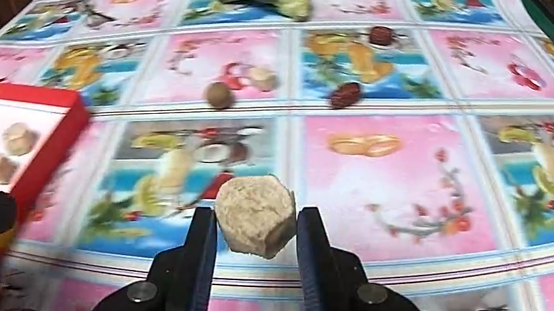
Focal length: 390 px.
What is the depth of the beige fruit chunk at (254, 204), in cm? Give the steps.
Physical size ≈ 2.5 cm
Edges: (253, 176), (257, 254)
Apparent size = √((257 − 253)² + (254 − 176)²) = 78 px
Depth = focal length × physical size / apparent size = 390 × 2.5 / 78 = 12.5 cm
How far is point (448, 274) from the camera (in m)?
0.182
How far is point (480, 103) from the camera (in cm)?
28.5
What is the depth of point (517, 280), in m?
0.169
